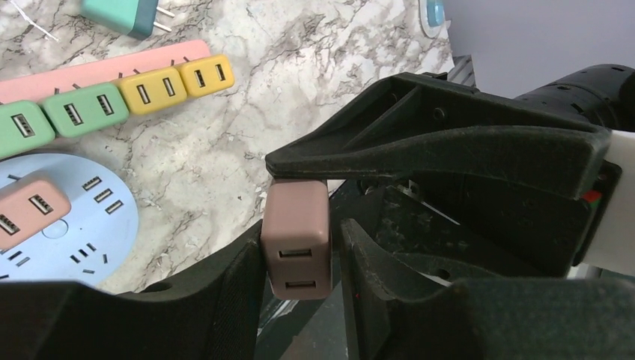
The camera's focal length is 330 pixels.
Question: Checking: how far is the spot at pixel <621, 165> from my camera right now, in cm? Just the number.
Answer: 11.2

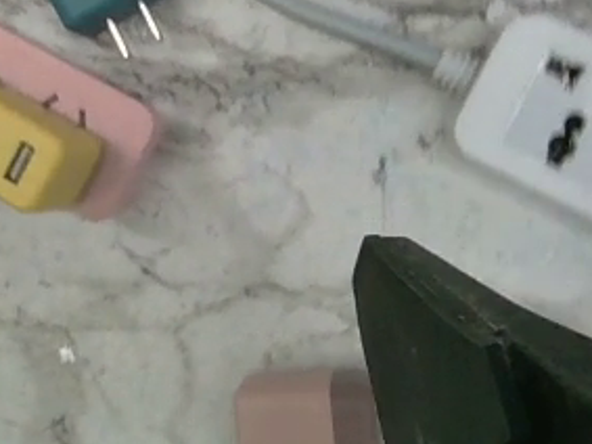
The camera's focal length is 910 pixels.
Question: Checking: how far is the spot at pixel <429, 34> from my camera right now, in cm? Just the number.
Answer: 31.3

